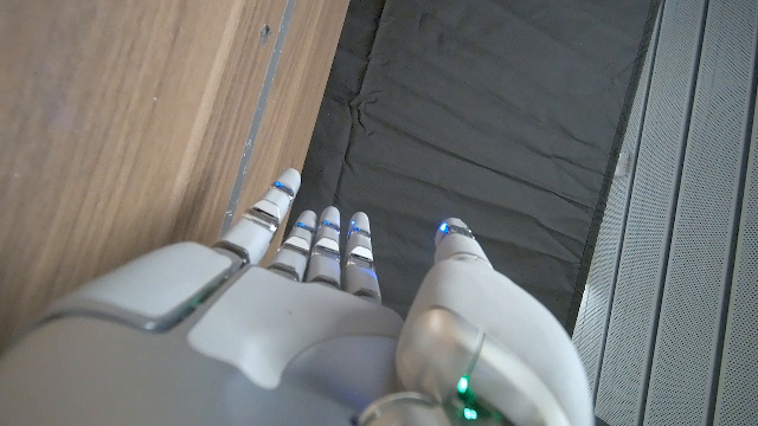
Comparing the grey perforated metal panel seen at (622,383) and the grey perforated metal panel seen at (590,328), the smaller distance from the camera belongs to the grey perforated metal panel seen at (622,383).
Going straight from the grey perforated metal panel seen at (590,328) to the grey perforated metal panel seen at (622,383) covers 267 millimetres.
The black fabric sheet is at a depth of 730 millimetres.
